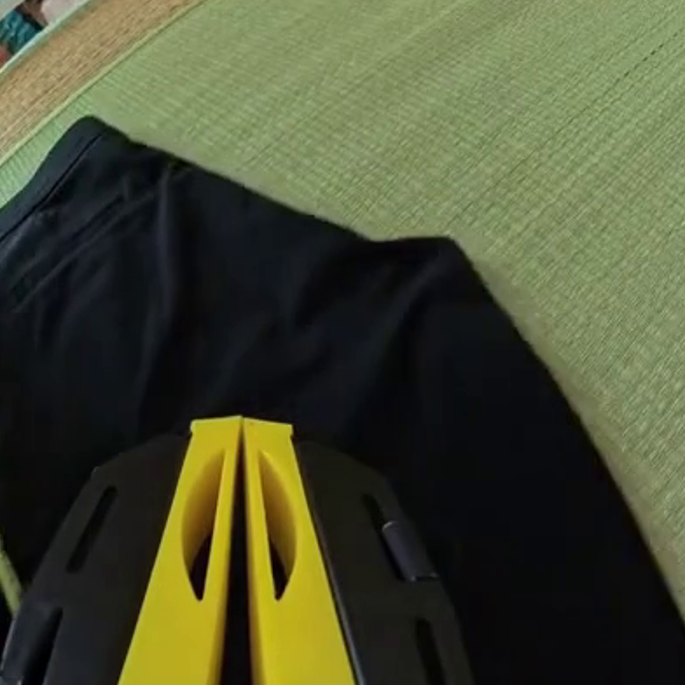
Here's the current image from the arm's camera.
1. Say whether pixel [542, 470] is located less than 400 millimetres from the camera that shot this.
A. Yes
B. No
A
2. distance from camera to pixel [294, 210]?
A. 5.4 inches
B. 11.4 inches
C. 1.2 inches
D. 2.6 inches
B
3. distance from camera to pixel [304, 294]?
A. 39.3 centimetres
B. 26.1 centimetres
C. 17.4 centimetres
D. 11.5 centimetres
B
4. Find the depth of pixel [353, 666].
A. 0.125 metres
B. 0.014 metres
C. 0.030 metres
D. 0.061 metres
D
